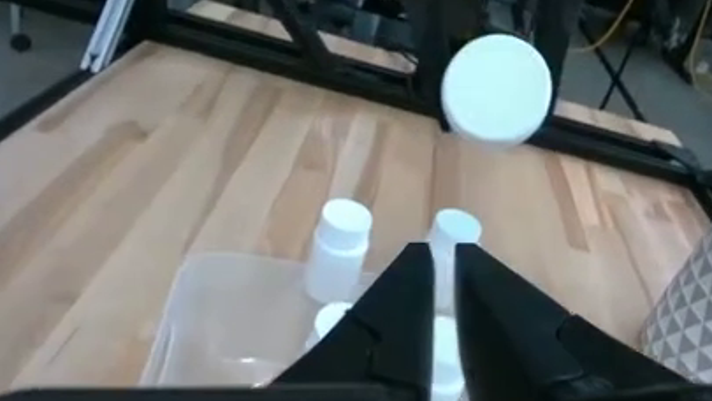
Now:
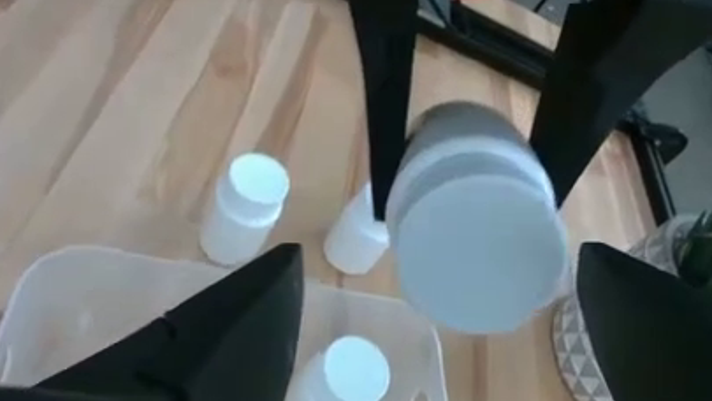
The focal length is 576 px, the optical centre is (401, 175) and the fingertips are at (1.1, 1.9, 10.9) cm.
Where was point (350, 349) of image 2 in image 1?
[443, 325]
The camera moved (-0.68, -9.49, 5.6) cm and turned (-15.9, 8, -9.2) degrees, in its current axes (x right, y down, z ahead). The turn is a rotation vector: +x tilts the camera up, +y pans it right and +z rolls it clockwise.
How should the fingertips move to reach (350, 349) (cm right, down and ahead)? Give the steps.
Same point in image 1: (443, 325)
Lens distortion: small
Corrected for the turn = (443, 325) rotated by (15.9, -8, 9.2) degrees = (351, 161)
Disparity in y = 161 − 349 = -188 px
Pixels from centre = 161 − 175 = -14 px
Depth = (focal length × move down − pixels from centre × move ahead) ÷ disparity = (576 × (-9.49) − (-14) × 5.6) ÷ (-188) = (-5466.24 − (-78.4)) ÷ (-188) = -5387.84 ÷ (-188) = 28.7 cm
Right of the camera = (x − centre x) × depth ÷ focal length = (350 − 401) × 28.7 ÷ 576 = -2.5 cm
Down from the camera = (y − centre y) × depth ÷ focal length = (349 − 175) × 28.7 ÷ 576 = 8.7 cm
Offset = (right, down, depth) − fingertips = (-2.5, 8.7, 28.7) − (1.1, 1.9, 10.9) = (-3.6, 6.8, 17.8) cm
Would closing now pinch that exact spot? no
